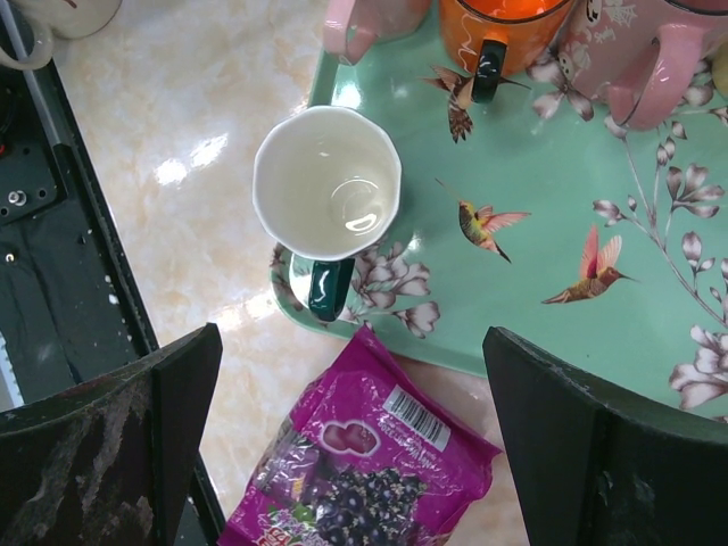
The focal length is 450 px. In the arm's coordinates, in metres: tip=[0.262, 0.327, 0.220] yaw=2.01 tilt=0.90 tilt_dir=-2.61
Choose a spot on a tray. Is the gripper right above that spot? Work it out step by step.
Tray: at (430, 290)
Where the gripper would land: (384, 307)
Offset right in the picture ≈ 0.035 m
Offset up in the picture ≈ 0.014 m
Picture right, in the arm's axes = (cos(yaw), sin(yaw)) = (cos(2.01), sin(2.01)) = (-0.425, 0.905)
Picture up, in the arm's axes = (-sin(yaw), cos(yaw)) = (-0.905, -0.425)
Move = offset right × picture right + offset up × picture up = 0.035 × (-0.425, 0.905) + 0.014 × (-0.905, -0.425) = (-0.028, 0.026) m
Target = tip + move = (0.262, 0.327) + (-0.028, 0.026) = (0.234, 0.353) m
Length of the move = √((-0.028)² + 0.026²) = 0.038 m
Lined up (within 0.02 m)? 0.038 ≥ 0.02, so no
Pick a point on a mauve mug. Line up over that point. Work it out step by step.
Mauve mug: at (375, 19)
Where the gripper would land: (384, 307)
Offset right in the picture ≈ -0.003 m
Offset up in the picture ≈ 0.193 m
Picture right, in the arm's axes = (cos(yaw), sin(yaw)) = (cos(2.01), sin(2.01)) = (-0.425, 0.905)
Picture up, in the arm's axes = (-sin(yaw), cos(yaw)) = (-0.905, -0.425)
Move = offset right × picture right + offset up × picture up = -0.003 × (-0.425, 0.905) + 0.193 × (-0.905, -0.425) = (-0.173, -0.085) m
Target = tip + move = (0.262, 0.327) + (-0.173, -0.085) = (0.089, 0.242) m
Length of the move = √((-0.173)² + (-0.085)²) = 0.193 m
Lined up before moving (within 0.02 m)? 0.193 ≥ 0.02, so no
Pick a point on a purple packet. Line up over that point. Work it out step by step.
Purple packet: at (370, 463)
Where the gripper would land: (384, 307)
Offset right in the picture ≈ -0.006 m
Offset up in the picture ≈ -0.099 m
Picture right, in the arm's axes = (cos(yaw), sin(yaw)) = (cos(2.01), sin(2.01)) = (-0.425, 0.905)
Picture up, in the arm's axes = (-sin(yaw), cos(yaw)) = (-0.905, -0.425)
Move = offset right × picture right + offset up × picture up = -0.006 × (-0.425, 0.905) + (-0.099) × (-0.905, -0.425) = (0.092, 0.037) m
Target = tip + move = (0.262, 0.327) + (0.092, 0.037) = (0.354, 0.364) m
Length of the move = √(0.092² + 0.037²) = 0.099 m
Lined up before moving (within 0.02 m)? 0.099 ≥ 0.02, so no
